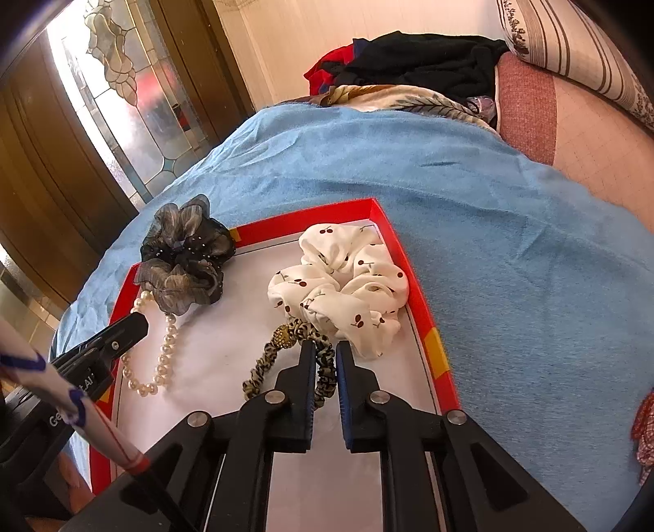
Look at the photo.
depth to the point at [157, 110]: 21 inches
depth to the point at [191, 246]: 7 inches
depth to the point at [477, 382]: 5 inches
